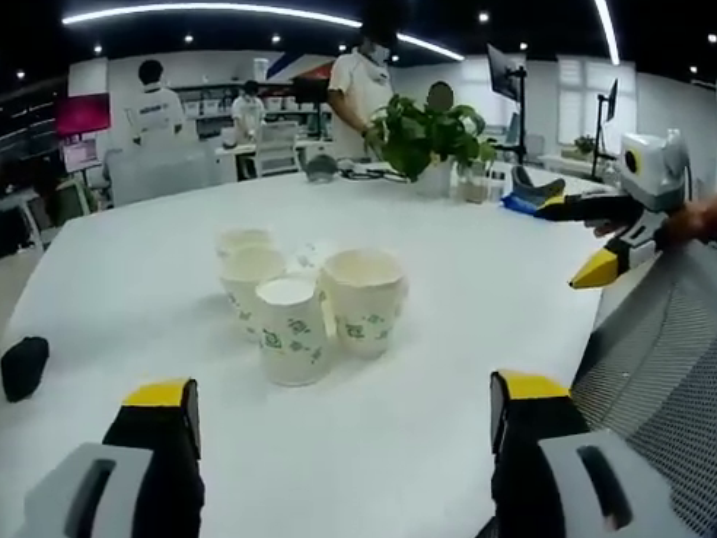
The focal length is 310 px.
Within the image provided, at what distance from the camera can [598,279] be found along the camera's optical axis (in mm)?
203

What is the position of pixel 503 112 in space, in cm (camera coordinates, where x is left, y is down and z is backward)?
(-274.0, -278.7, -470.3)

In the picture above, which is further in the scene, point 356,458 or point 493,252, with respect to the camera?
point 493,252

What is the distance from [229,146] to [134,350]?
3.242 m

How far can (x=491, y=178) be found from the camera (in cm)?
84.6

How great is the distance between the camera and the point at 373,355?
30.3 cm

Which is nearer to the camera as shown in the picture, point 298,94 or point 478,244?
point 478,244

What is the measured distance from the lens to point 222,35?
3657 mm

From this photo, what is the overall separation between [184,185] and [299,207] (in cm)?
55.6

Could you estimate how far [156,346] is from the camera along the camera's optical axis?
0.289 metres

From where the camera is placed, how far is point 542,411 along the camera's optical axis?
0.255 feet

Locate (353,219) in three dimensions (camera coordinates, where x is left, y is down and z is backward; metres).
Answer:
(0.011, -0.113, -0.696)

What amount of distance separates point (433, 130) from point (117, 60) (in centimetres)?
533.7

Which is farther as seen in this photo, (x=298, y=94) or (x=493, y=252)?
(x=298, y=94)

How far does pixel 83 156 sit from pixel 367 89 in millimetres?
2585

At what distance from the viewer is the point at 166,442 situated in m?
0.063

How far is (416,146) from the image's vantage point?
79.7 cm

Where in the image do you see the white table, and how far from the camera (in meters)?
[452,309], 0.375 meters
